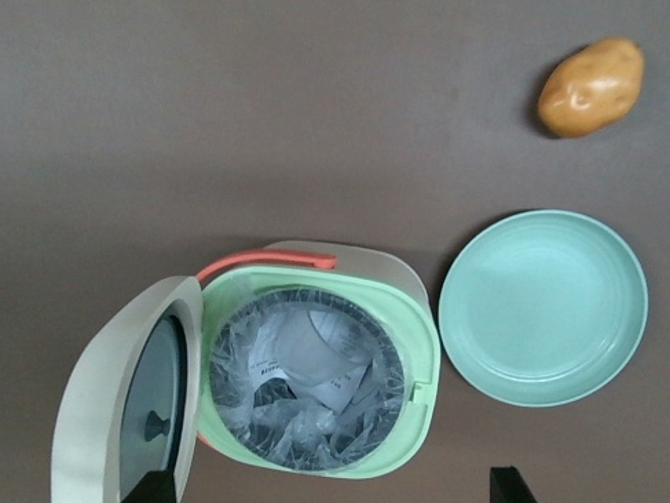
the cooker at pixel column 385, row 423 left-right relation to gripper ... Right
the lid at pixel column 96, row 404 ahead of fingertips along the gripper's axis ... 76 mm
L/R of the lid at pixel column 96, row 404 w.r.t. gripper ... Left
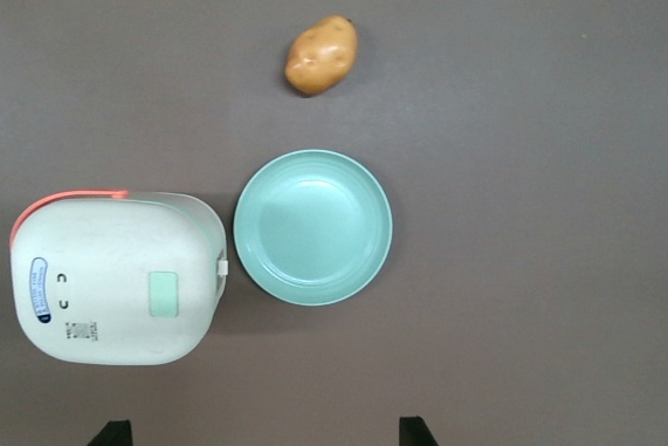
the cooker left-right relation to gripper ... Left
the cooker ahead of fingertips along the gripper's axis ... 257 mm
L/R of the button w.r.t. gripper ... Left
